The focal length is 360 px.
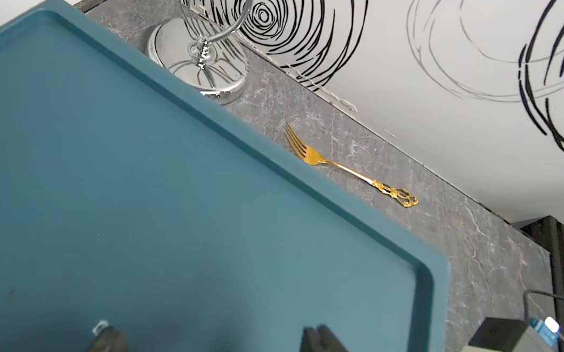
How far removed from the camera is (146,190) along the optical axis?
0.419 feet

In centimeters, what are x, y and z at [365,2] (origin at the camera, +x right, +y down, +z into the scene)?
(11.2, -22.7, 50.9)

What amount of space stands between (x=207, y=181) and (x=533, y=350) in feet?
0.706

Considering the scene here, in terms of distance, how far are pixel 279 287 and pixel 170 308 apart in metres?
0.040

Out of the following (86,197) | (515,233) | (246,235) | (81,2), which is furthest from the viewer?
(515,233)

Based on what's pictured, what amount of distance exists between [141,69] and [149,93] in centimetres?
1.1

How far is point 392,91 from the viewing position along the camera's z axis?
0.581m

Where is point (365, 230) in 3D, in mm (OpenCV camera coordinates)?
(32, 20, 159)

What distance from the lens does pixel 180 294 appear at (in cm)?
11.8

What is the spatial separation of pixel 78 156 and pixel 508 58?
0.533m

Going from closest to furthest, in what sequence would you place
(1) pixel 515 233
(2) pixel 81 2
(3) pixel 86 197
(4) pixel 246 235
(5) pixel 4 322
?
(5) pixel 4 322, (3) pixel 86 197, (4) pixel 246 235, (2) pixel 81 2, (1) pixel 515 233

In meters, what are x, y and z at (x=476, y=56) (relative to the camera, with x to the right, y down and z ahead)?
(0.245, -0.149, 0.509)

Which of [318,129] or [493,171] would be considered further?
[493,171]

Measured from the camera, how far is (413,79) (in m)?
0.558

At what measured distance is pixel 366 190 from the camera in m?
0.497

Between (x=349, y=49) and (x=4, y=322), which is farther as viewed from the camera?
(x=349, y=49)

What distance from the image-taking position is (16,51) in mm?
127

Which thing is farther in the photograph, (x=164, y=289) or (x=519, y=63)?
(x=519, y=63)

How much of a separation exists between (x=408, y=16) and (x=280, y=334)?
48.2cm

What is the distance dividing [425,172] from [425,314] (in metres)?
0.440

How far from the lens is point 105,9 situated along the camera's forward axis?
45.6cm

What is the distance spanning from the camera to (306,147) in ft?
1.596

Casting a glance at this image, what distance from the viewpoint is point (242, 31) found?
608 millimetres
